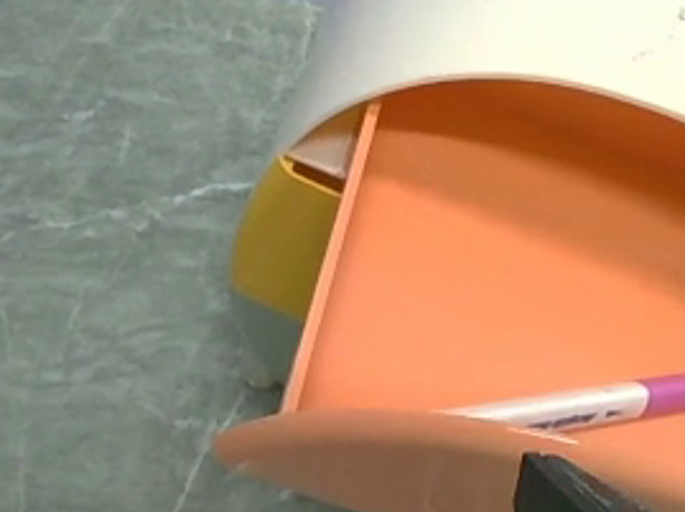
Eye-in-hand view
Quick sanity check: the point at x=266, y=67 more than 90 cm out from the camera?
No
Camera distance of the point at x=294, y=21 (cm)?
64.7 cm
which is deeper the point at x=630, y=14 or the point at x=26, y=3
The point at x=26, y=3
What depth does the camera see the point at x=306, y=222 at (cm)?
36.4 cm
